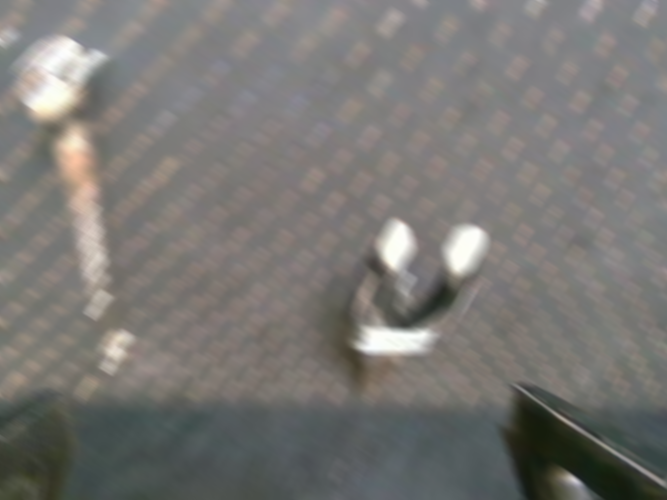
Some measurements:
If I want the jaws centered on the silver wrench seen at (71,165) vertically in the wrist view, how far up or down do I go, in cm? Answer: Up 1.0 centimetres.
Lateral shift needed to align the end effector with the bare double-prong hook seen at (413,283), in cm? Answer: Right 7.2 centimetres.
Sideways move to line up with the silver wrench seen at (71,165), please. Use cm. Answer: Left 11.7 centimetres.
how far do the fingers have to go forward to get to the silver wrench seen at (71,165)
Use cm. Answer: Approximately 15.1 centimetres.
